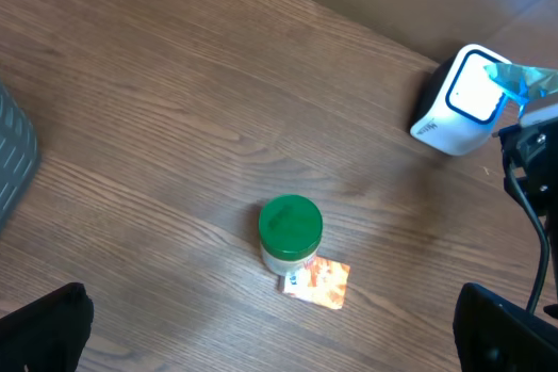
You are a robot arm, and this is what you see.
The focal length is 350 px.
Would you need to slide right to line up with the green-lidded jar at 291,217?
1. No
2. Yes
2
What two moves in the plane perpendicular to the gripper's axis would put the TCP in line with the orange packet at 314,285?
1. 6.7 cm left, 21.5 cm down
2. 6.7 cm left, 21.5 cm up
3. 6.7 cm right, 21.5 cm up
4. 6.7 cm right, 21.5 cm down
4
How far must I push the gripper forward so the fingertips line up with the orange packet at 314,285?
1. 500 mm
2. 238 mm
2
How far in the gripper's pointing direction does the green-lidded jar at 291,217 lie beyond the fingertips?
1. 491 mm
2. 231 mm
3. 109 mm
2
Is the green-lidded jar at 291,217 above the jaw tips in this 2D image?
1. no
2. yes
2
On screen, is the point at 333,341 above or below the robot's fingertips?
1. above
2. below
2
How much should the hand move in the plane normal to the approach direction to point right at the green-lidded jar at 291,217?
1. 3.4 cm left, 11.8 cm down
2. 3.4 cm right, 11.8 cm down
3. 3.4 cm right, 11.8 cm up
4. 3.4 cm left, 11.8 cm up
2
